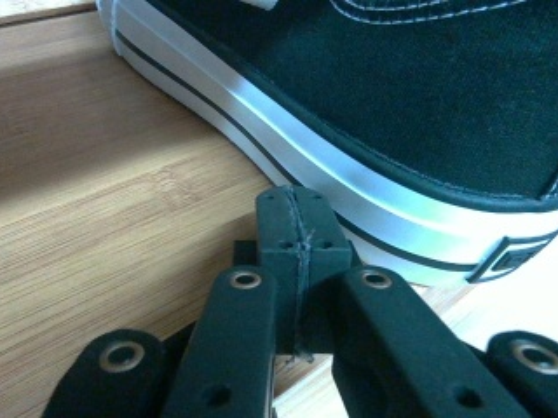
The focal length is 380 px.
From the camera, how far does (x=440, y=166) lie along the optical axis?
0.278ft

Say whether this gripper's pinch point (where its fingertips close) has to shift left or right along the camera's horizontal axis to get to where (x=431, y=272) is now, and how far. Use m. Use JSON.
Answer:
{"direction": "right", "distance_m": 0.038}

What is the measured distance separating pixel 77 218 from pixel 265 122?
0.212ft

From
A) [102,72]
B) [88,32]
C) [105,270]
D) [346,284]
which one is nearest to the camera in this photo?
[346,284]

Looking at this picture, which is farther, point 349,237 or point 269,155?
point 269,155

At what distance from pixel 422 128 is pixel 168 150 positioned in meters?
0.089

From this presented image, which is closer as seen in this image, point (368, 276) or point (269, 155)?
point (368, 276)

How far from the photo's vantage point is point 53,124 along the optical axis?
5.43 inches

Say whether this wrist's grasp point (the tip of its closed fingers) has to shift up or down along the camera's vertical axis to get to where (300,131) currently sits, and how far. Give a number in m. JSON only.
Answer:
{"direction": "up", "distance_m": 0.028}

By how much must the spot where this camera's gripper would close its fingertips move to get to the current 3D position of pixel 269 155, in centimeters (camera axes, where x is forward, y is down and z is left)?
(0.3, -2.4, 0.5)

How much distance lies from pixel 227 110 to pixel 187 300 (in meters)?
0.063

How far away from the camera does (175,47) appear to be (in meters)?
0.130

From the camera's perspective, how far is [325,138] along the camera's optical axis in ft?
0.315

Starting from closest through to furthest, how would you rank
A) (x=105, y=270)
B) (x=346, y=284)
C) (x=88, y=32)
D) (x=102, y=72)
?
1. (x=346, y=284)
2. (x=105, y=270)
3. (x=102, y=72)
4. (x=88, y=32)

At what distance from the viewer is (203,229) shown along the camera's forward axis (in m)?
0.116

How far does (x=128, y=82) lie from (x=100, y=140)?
0.038 meters

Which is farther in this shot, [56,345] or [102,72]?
[102,72]

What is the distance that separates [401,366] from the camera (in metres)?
0.053

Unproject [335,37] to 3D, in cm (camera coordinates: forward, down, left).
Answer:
(9.3, -4.2, -1.4)

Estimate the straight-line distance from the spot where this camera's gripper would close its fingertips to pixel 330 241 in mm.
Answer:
36

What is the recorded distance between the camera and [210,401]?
48 millimetres

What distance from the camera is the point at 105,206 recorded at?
0.117 m

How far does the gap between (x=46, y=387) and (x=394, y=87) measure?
0.104 metres

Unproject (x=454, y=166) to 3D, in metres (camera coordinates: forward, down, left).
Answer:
(0.084, -0.009, -0.037)

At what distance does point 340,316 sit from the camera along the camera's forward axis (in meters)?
0.074

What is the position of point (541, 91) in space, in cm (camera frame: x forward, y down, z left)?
(7.1, -2.1, -4.7)
